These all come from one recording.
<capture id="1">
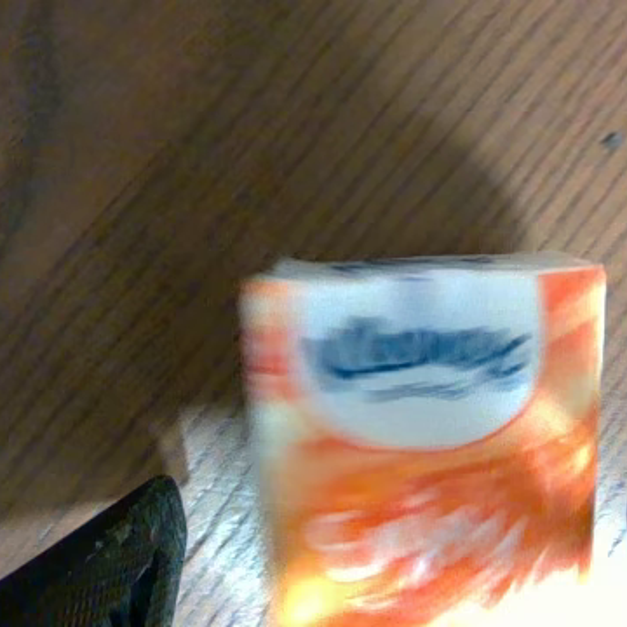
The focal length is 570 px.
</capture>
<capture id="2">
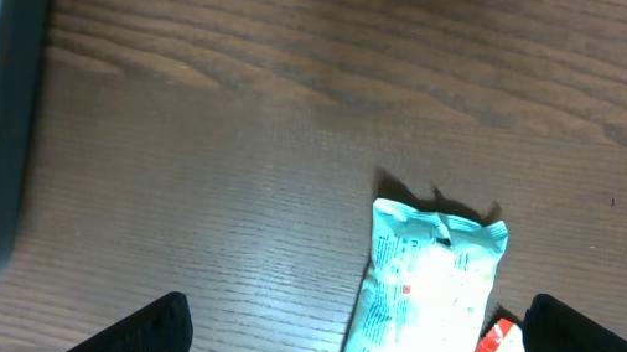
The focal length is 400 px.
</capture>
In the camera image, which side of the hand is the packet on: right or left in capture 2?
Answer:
right
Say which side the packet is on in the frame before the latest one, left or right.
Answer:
right
